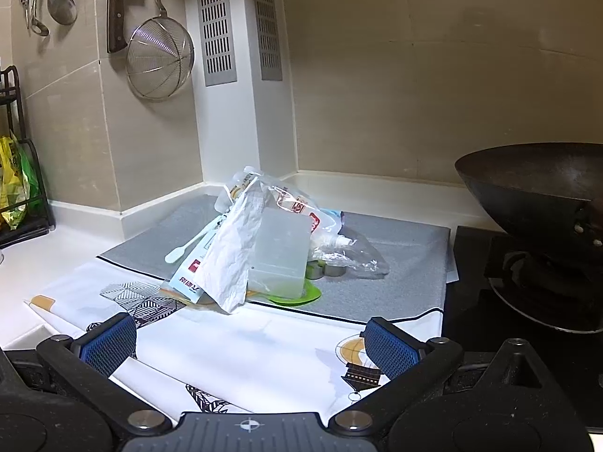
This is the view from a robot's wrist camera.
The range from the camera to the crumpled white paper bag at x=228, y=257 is 0.375 metres.
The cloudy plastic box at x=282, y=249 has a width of 0.059 metres.
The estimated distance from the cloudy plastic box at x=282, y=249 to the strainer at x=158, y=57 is 0.413 metres.
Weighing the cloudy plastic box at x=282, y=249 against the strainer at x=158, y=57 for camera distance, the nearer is the cloudy plastic box.
